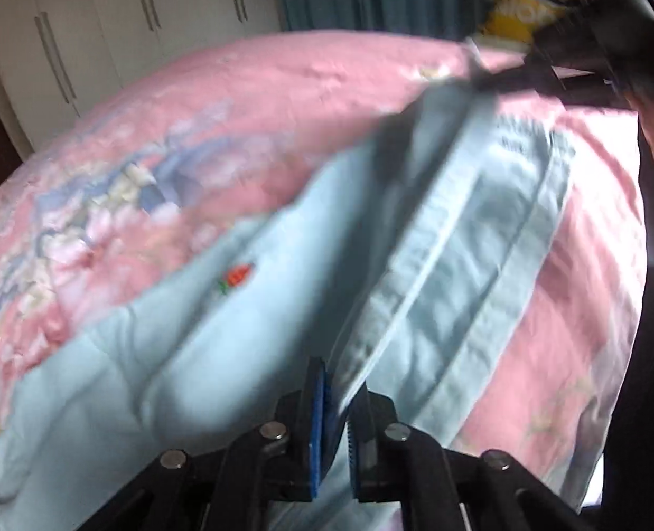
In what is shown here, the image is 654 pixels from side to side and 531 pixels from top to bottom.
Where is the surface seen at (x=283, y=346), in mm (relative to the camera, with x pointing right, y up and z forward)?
(-20, -38, 147)

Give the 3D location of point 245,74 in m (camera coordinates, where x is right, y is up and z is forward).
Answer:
(-0.156, 0.366, 0.528)

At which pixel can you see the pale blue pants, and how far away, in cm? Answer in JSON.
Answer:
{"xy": [168, 364], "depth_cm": 14.0}

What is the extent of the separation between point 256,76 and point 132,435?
1.896ft

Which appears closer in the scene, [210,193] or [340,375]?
[340,375]

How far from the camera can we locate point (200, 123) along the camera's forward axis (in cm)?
39.5

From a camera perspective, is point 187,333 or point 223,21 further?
point 223,21

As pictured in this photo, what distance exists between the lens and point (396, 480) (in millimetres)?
62

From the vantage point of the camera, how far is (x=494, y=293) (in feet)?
0.477

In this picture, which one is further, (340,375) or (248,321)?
(248,321)

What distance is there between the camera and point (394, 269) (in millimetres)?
127

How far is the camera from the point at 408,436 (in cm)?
7.2

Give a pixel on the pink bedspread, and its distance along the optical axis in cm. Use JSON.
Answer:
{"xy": [284, 90], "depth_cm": 42.7}

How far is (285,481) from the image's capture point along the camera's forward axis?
0.063 metres

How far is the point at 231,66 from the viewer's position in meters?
0.605

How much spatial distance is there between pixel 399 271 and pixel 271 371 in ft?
0.238

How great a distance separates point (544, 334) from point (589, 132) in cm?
31.7

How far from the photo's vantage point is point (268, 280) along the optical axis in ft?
0.543

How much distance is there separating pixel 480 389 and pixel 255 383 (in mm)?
98
